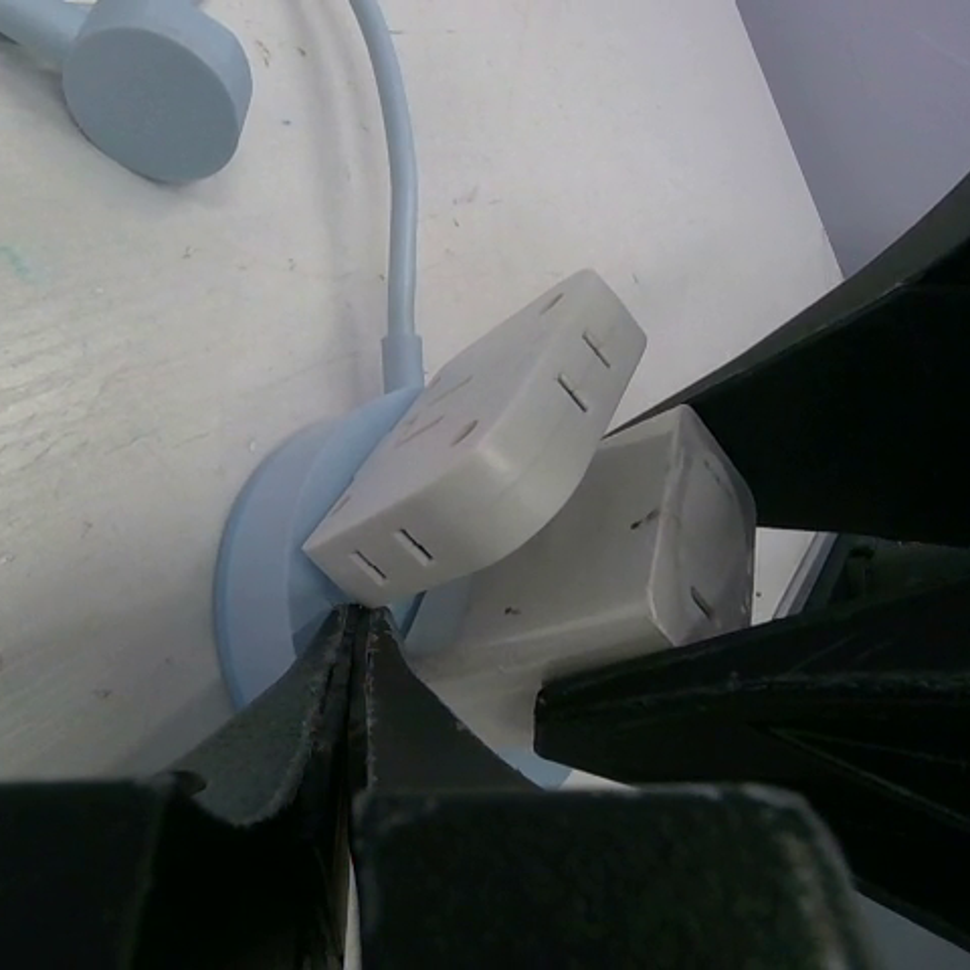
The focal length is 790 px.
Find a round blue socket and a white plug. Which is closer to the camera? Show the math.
Round blue socket: pixel (273, 597), depth ~ 15.0 cm
White plug: pixel (498, 439), depth ~ 11.5 cm
Comparison: 11.5 < 15.0
Closer to the camera: white plug
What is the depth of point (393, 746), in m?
0.084
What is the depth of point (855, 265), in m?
0.597
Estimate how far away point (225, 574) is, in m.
0.167
